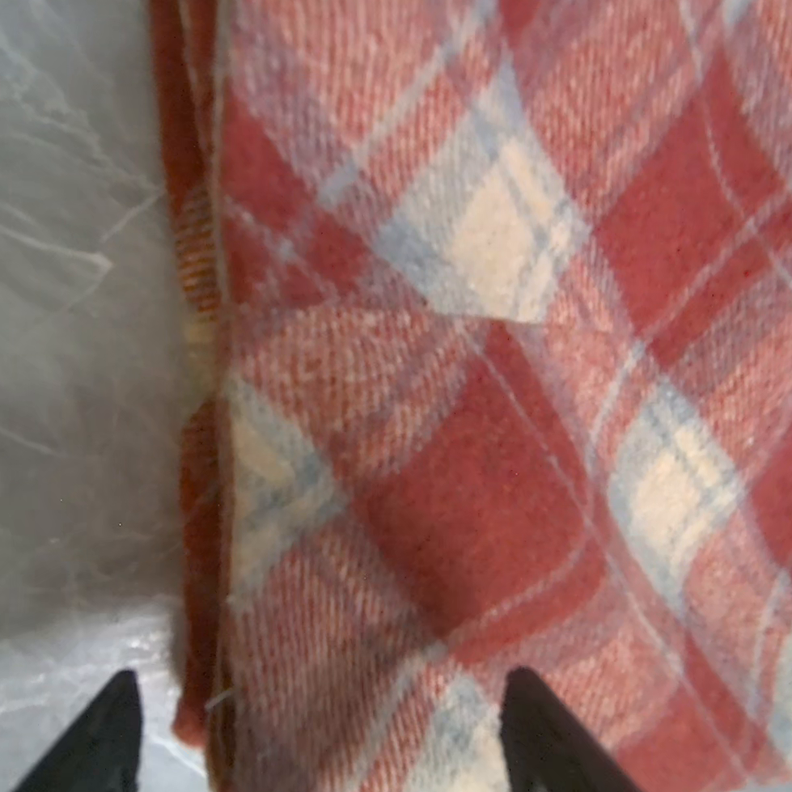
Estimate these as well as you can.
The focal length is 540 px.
- the cloth at (650, 209) height off gripper centerline, wrist view: up 67 millimeters
- sensor-to-cloth at (650, 209) distance: 121 millimeters
- the cloth at (650, 209) left/right from fingers: right 74 millimeters
